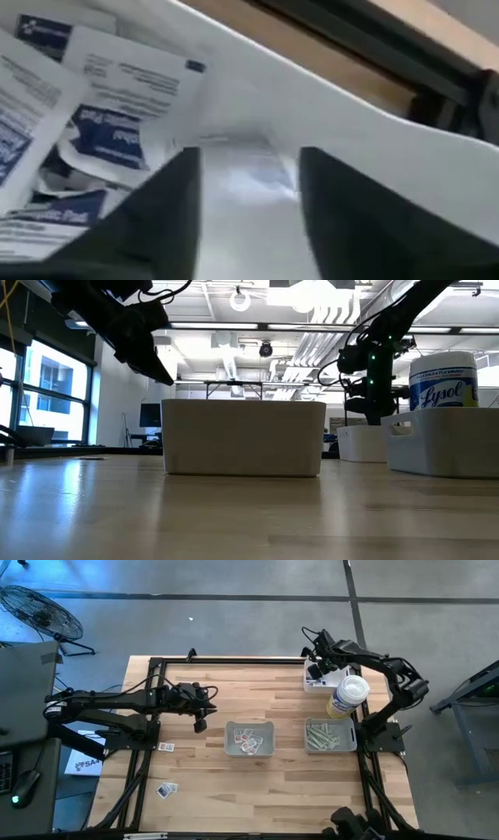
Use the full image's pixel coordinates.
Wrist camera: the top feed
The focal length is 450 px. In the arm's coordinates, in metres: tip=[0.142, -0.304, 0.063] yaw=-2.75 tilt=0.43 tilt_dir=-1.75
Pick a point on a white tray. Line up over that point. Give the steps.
White tray: pixel (317, 101)
Going straight down, the gripper lands at: (200, 134)
Gap right in the image ≈ 0.030 m
Gap up in the image ≈ 0.013 m
Image right, in the arm's axes = (cos(yaw), sin(yaw)) = (cos(-2.75), sin(-2.75)) = (-0.924, -0.382)
Image up, in the arm's axes = (-sin(yaw), cos(yaw)) = (0.382, -0.924)
Move = gap right * image right + gap up * image up = 0.030 * (-0.924, -0.382) + 0.013 * (0.382, -0.924) = (-0.023, -0.023) m
New position = tip + move = (0.142, -0.304) + (-0.023, -0.023) = (0.119, -0.327) m
Length of the move = sqrt((-0.023)^2 + (-0.023)^2) = 0.033 m
Lined up already (within 0.02 m)? 0.033 >= 0.02, so no
